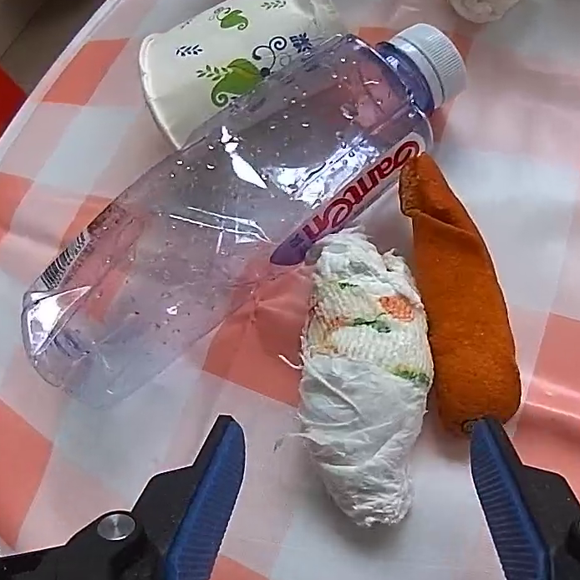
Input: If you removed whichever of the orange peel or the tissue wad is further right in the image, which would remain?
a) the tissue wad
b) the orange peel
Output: a)
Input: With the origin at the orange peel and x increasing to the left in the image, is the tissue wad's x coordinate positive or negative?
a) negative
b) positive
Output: b)
